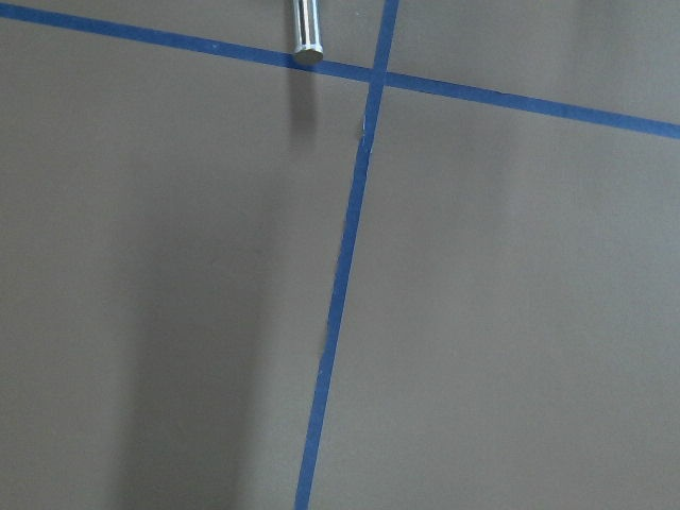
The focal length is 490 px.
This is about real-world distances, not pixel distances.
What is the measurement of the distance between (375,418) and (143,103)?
27.8 cm

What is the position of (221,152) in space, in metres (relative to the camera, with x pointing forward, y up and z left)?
(0.349, 0.072, 0.085)

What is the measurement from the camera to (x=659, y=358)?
13.97 inches

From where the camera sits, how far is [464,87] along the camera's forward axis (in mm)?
354

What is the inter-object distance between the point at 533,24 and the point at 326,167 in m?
0.182

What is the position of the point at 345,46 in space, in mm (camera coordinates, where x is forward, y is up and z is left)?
(352, 148, -3)

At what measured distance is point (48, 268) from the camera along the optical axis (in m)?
0.346

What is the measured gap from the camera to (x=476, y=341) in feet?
1.154

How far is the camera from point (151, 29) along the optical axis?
0.349 metres

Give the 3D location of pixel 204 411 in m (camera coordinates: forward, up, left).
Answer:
(0.347, -0.112, 0.097)

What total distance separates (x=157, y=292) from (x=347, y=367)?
0.474ft

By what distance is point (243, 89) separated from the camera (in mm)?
350

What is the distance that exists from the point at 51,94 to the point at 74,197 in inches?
2.96

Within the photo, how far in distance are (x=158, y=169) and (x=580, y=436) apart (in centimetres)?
35.7

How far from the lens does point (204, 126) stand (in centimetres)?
34.9

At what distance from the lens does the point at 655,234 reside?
35.6 cm

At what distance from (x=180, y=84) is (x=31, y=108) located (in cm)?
10.6

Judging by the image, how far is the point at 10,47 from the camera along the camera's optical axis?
0.347m
